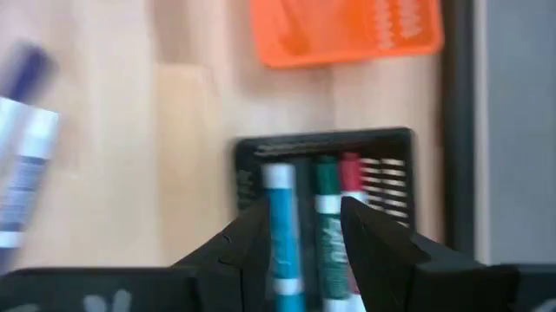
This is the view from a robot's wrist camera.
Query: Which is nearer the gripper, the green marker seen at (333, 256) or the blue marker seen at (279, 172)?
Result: The blue marker.
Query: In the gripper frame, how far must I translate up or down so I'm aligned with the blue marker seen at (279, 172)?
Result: 2.2 cm down.
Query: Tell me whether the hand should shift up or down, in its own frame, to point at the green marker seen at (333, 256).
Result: Down.
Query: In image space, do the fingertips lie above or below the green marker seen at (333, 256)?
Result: Above.
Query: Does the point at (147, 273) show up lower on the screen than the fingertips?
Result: Yes.
